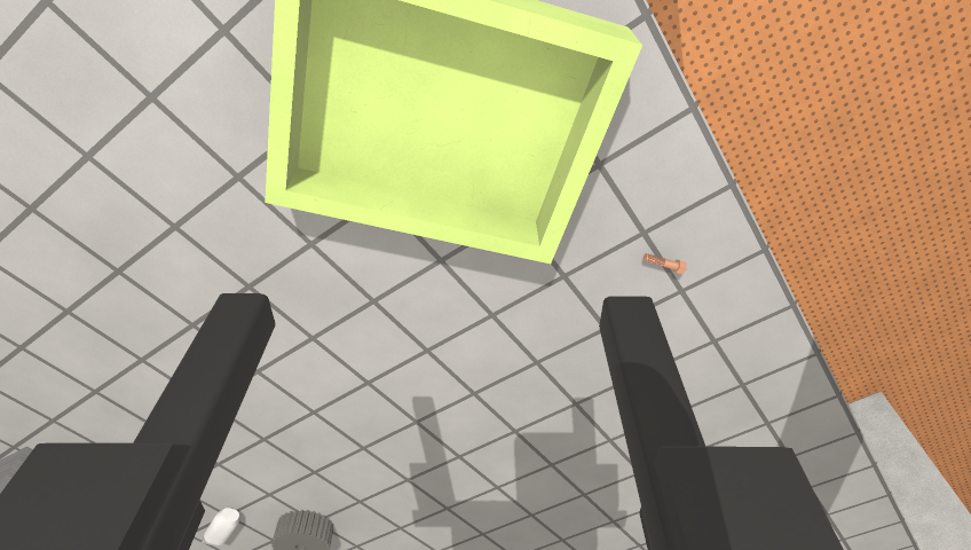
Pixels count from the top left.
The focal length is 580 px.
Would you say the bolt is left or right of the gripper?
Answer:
right
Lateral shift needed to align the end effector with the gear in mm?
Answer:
left: 115 mm
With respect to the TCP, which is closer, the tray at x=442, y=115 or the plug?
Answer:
the tray
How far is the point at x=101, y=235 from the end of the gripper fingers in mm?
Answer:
220 mm
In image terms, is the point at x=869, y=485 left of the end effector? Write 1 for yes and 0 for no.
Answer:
0
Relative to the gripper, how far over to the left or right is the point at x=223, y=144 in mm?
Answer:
left: 99 mm
